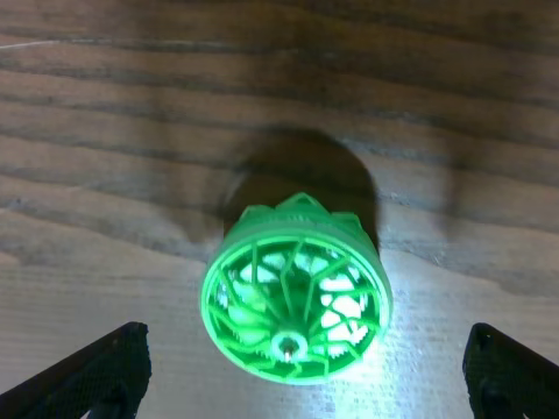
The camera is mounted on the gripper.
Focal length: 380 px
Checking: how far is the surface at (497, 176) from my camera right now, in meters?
0.103 m.
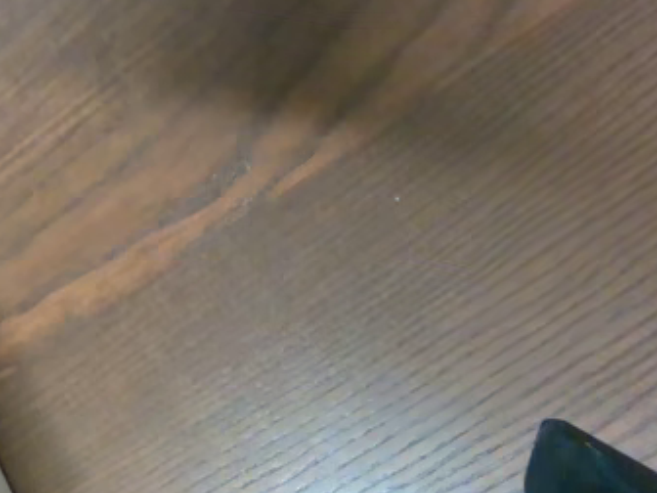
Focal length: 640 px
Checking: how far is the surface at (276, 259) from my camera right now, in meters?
0.257 m.
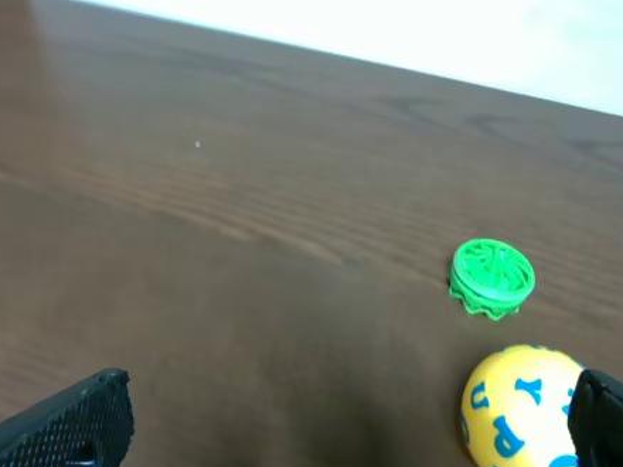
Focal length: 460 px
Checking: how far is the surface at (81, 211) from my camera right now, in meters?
0.326 m.
